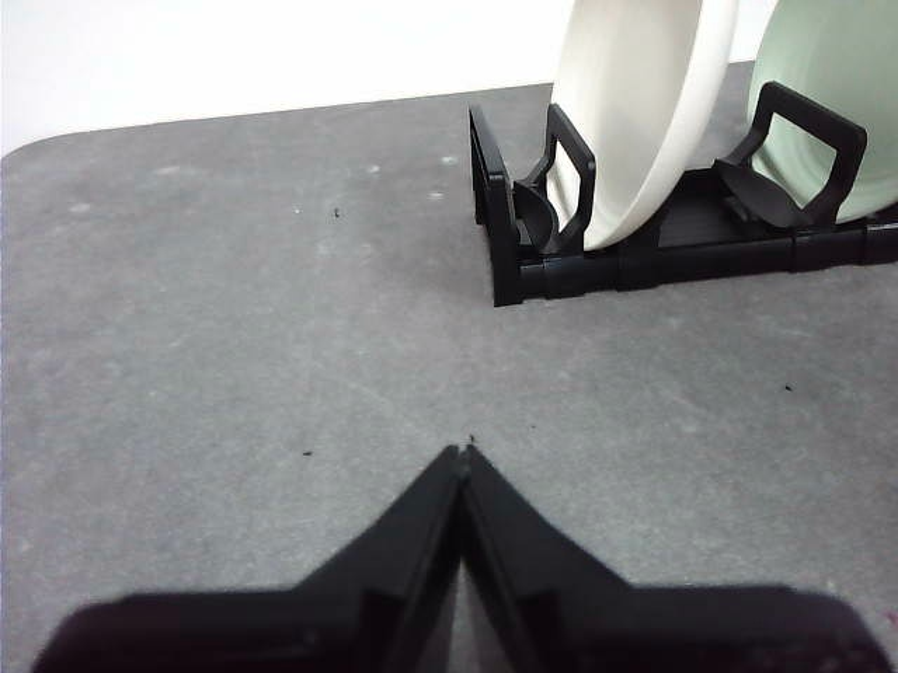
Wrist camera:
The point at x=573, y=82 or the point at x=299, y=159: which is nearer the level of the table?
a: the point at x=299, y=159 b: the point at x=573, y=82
a
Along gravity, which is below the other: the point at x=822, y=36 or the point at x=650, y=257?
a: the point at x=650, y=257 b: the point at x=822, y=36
a
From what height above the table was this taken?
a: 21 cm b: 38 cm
a
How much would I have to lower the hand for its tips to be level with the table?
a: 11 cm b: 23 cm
a
